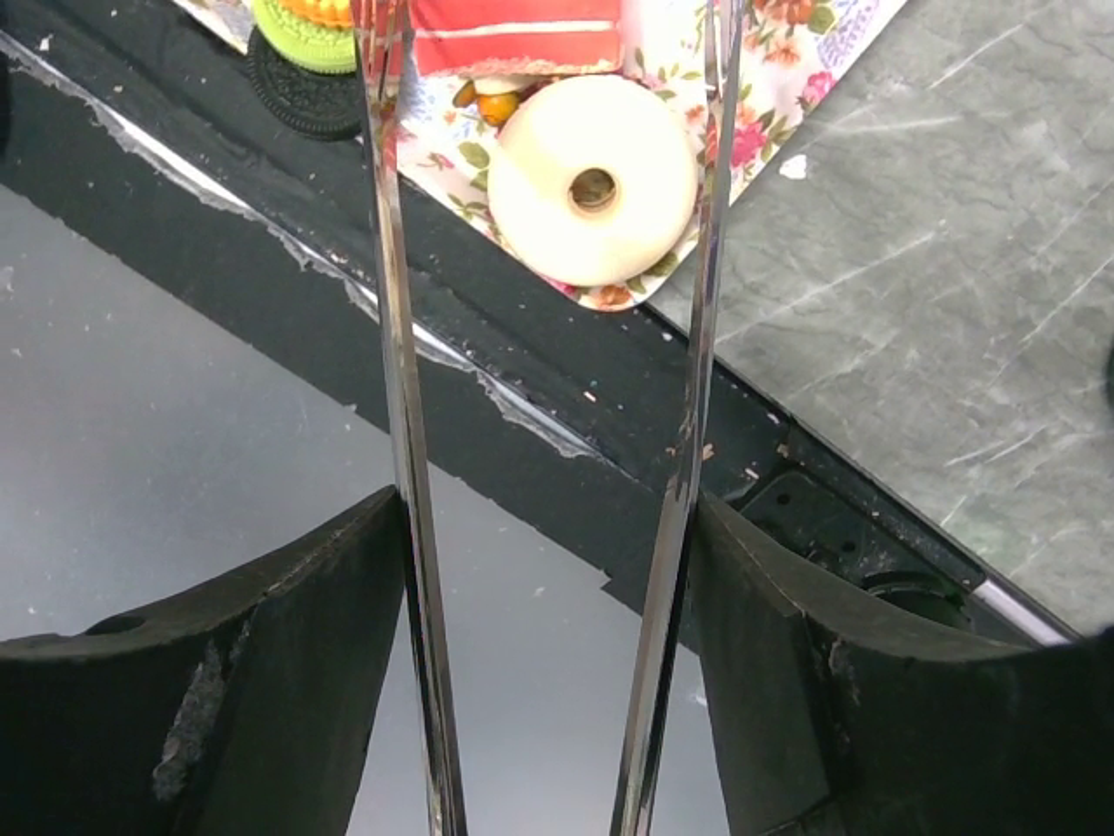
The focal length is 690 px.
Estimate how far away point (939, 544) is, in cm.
30.9
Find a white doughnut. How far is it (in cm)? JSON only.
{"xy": [585, 122], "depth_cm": 21.4}
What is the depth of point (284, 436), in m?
0.318
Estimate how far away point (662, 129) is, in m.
0.217
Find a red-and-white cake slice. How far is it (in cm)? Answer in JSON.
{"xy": [474, 39], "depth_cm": 21.2}
